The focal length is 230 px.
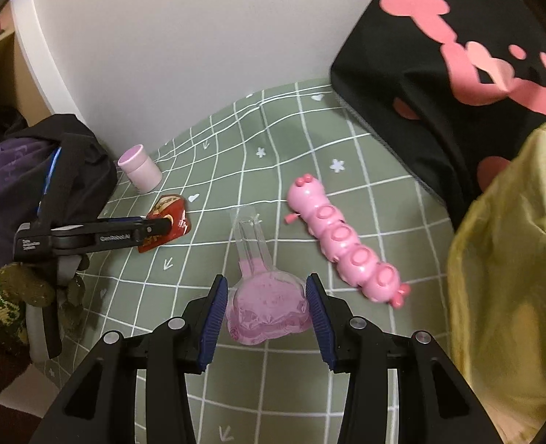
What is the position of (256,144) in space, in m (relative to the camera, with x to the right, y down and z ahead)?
(-0.021, -0.099, 0.276)

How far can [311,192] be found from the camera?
0.656ft

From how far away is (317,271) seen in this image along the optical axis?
0.598 feet

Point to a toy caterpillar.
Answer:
[347,246]

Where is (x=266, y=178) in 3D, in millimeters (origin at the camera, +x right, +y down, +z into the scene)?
(-8, -50, 257)

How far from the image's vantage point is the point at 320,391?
0.400 ft

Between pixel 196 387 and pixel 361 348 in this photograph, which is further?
pixel 196 387

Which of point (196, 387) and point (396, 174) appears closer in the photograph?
point (196, 387)

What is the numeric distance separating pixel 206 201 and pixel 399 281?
0.224 m

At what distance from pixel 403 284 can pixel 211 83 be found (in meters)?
0.340

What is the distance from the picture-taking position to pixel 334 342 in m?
0.068

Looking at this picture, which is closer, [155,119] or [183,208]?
[183,208]

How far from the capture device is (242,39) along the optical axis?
22.1 centimetres

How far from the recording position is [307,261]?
190 millimetres

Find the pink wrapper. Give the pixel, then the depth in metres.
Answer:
(266, 315), 0.118 metres

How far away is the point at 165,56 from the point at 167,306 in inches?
13.15

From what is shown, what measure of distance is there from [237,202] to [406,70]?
8.67 inches

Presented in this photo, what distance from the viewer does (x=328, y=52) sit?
0.730 ft

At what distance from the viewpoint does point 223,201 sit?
0.258 metres
